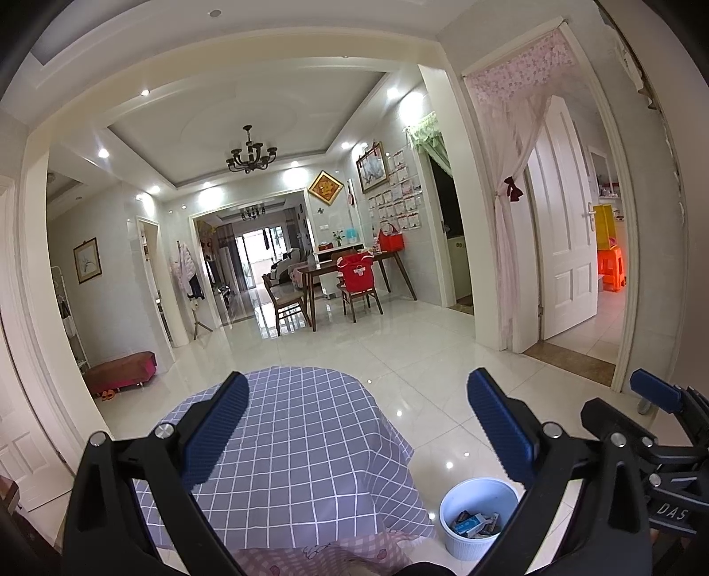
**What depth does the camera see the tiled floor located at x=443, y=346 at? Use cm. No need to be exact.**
About 208 cm.

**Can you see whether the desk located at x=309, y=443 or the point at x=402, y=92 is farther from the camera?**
That's the point at x=402, y=92.

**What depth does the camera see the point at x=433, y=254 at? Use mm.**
Estimated at 2879 mm.

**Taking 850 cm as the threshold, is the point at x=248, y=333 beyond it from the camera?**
Nope.

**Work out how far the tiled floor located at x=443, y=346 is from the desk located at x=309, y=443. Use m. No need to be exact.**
My estimate is 1.85 m.

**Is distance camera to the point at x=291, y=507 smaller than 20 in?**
Yep.

